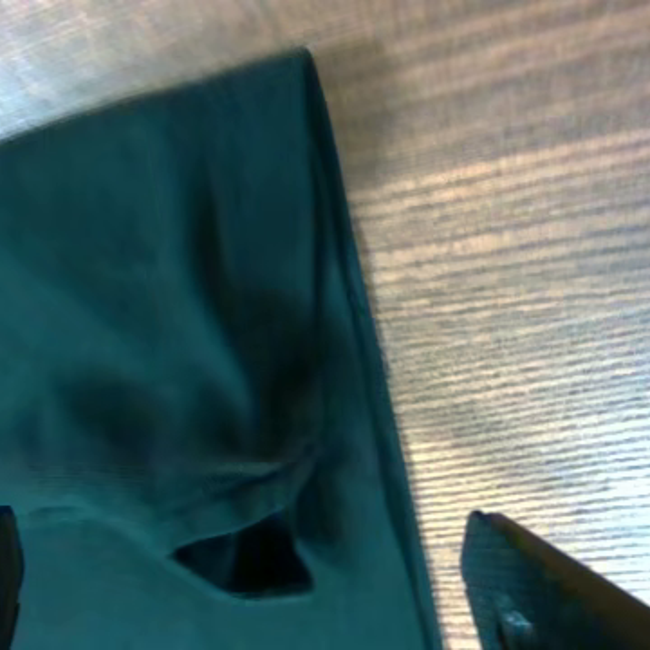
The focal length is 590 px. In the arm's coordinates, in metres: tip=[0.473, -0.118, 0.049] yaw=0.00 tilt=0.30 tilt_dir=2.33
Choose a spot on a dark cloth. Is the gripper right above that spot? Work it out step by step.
Dark cloth: at (53, 333)
Going straight down, the gripper lands at: (299, 417)
Offset right in the picture ≈ -0.069 m
Offset up in the picture ≈ 0.017 m
Picture right, in the arm's axes = (cos(yaw), sin(yaw)) = (cos(0.00), sin(0.00)) = (1.000, 0.000)
Picture up, in the arm's axes = (-sin(yaw), cos(yaw)) = (0.000, 1.000)
Move = offset right × picture right + offset up × picture up = -0.069 × (1.000, 0.000) + 0.017 × (0.000, 1.000) = (-0.069, 0.017) m
Goal = tip + move = (0.473, -0.118) + (-0.069, 0.017) = (0.404, -0.101) m
Length of the move = √((-0.069)² + 0.017²) = 0.071 m
Lined up (within 0.02 m)? 0.071 ≥ 0.02, so no
